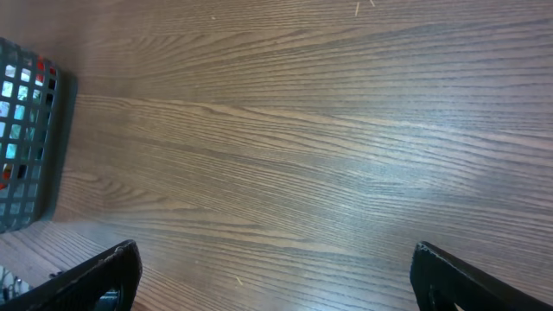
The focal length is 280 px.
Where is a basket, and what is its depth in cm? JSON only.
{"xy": [39, 86], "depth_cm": 53.1}
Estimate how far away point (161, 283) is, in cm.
45.4
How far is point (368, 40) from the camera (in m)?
0.360
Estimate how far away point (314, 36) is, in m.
0.392
